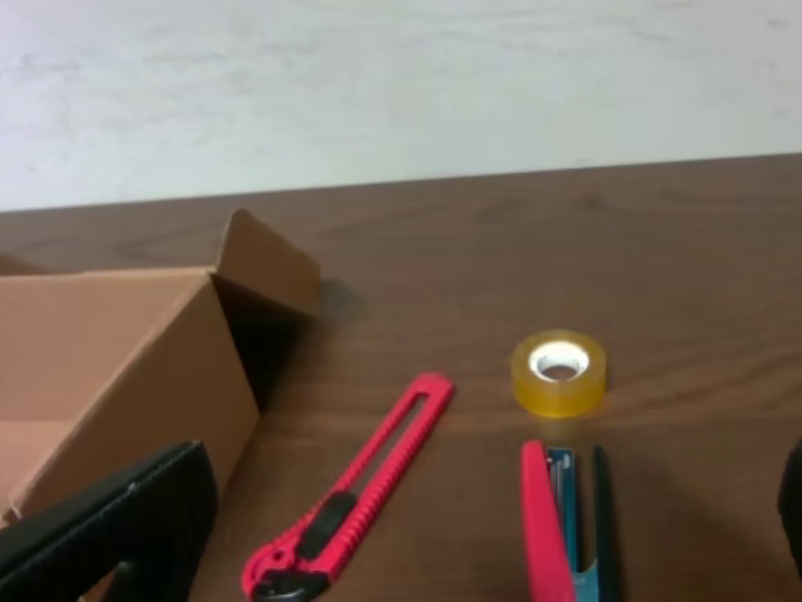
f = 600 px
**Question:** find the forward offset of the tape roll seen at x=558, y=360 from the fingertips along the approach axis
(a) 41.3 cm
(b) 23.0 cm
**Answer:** b

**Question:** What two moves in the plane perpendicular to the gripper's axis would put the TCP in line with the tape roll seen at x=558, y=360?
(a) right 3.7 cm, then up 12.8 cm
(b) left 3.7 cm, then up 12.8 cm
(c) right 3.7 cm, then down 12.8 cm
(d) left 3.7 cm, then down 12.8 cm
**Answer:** c

